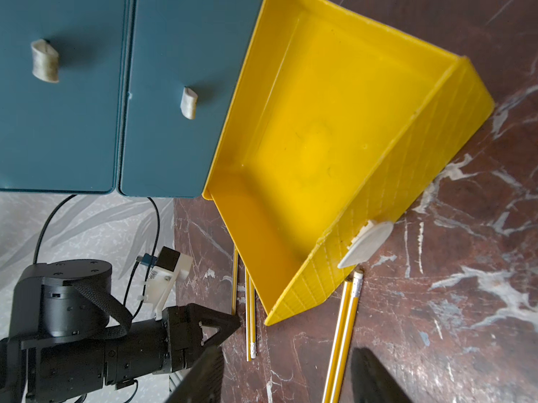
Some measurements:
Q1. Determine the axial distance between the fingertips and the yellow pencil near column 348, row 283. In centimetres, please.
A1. I'd say 9.6 centimetres.

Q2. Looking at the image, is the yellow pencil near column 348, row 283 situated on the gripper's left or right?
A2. Should be right.

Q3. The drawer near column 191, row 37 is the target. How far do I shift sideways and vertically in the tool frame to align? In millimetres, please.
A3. It's 64 millimetres left and 115 millimetres up.

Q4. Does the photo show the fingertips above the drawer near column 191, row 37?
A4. No.

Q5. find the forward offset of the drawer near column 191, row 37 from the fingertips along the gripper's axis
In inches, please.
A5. 5.1 inches.

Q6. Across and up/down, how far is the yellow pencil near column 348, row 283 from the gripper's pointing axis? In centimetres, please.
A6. Move 5.0 centimetres right and 4.8 centimetres down.

